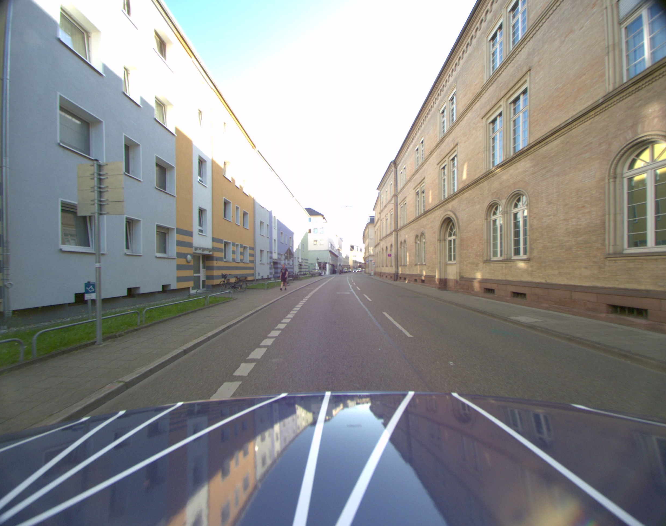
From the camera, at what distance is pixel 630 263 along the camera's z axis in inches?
240

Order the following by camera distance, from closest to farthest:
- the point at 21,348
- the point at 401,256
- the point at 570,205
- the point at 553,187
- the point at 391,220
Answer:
the point at 21,348 → the point at 570,205 → the point at 553,187 → the point at 401,256 → the point at 391,220

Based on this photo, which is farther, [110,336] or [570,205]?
[570,205]

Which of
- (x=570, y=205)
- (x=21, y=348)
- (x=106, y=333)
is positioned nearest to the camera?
(x=21, y=348)

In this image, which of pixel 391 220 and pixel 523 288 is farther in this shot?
pixel 391 220

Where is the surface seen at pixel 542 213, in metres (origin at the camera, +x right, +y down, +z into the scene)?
(7.24, -1.71, 8.71)

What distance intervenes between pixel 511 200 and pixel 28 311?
15.6 meters

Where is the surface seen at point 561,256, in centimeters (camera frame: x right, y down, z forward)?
(725, -19, 798)

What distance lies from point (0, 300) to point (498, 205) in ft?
52.5

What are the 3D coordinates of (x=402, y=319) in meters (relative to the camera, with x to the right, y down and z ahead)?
(2.22, 1.83, 7.99)

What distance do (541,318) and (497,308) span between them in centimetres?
196

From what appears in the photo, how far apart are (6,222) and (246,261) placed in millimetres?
14924

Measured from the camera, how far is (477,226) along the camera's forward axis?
1270 cm

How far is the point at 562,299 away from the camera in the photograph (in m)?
7.80

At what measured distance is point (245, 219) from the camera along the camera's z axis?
20228 millimetres

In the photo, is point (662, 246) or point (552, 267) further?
point (552, 267)

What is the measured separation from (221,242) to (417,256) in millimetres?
16374

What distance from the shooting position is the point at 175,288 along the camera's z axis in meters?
10.8

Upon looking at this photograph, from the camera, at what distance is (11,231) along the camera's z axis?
17.7ft

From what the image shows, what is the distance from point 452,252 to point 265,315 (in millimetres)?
13375

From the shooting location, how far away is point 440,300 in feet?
41.3

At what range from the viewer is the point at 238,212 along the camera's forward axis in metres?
18.3

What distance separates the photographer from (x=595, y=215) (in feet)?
22.9
